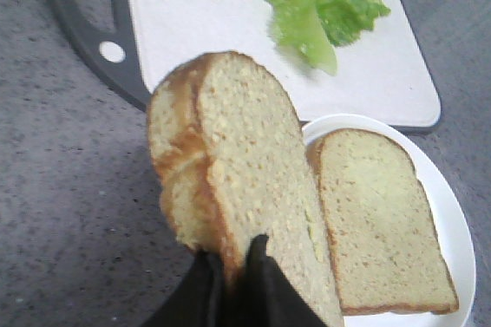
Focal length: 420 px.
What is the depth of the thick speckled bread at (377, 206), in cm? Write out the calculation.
True size ≈ 14.0 cm
Opposite edges: (361, 130), (401, 311)
Size in pixels = √((401 − 361)² + (311 − 130)²) = 185 px
Distance from the camera = focal length × true size ÷ size in pixels = 420 × 14.0 ÷ 185 = 31.8 cm
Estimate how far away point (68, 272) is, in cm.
23.1
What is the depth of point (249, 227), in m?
0.125
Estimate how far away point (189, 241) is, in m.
0.119
